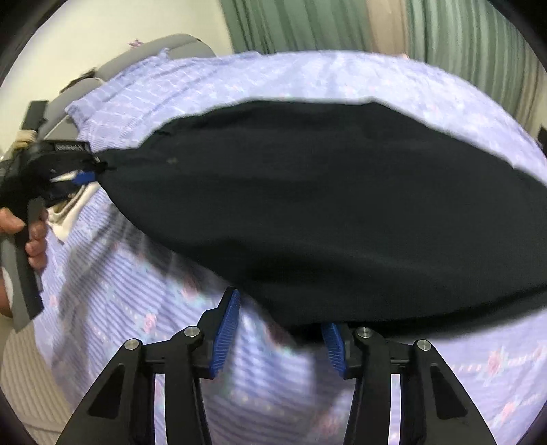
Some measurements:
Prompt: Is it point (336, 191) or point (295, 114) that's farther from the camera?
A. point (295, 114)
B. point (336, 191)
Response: A

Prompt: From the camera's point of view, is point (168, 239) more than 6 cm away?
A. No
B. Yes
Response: B

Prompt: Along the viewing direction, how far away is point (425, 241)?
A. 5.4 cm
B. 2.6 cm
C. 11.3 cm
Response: C

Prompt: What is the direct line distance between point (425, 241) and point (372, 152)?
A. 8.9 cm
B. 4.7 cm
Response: A

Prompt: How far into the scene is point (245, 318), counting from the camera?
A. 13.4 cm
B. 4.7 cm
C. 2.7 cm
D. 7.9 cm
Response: A

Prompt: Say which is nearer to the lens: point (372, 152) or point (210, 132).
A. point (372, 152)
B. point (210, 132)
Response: A

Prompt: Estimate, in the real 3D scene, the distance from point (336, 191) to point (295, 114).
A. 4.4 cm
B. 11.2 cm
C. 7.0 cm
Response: B

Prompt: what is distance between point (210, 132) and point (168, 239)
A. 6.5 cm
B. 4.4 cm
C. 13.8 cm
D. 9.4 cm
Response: C

